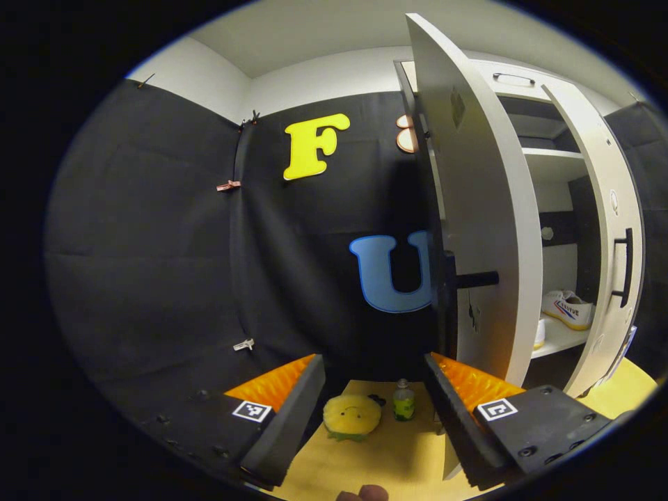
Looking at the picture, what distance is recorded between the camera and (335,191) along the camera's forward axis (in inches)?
30.12

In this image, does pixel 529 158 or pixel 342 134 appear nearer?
pixel 529 158

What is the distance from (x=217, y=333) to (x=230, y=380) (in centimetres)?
21.0

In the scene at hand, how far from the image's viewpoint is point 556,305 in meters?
0.333

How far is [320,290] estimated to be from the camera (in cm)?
79.4

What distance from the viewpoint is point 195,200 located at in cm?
66.8

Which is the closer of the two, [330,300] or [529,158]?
[529,158]

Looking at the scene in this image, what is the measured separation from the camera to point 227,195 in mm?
814

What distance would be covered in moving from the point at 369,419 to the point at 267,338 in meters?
0.541

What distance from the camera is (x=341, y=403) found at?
1.665 feet

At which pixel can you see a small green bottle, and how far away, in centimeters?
(403, 401), 46.5 centimeters

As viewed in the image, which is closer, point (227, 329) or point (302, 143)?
point (227, 329)

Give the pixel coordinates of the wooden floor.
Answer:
(401,459)

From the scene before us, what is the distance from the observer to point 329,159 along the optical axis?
769 mm

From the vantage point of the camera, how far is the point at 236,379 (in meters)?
0.652

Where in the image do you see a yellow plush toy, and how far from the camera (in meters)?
[352,415], 0.442 meters

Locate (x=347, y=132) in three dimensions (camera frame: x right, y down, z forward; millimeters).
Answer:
(33, -516, 749)

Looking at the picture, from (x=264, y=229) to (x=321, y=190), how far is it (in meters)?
0.272

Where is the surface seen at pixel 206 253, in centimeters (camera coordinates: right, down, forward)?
(-45.6, 1.1, 69.7)

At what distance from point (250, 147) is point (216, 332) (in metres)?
0.857
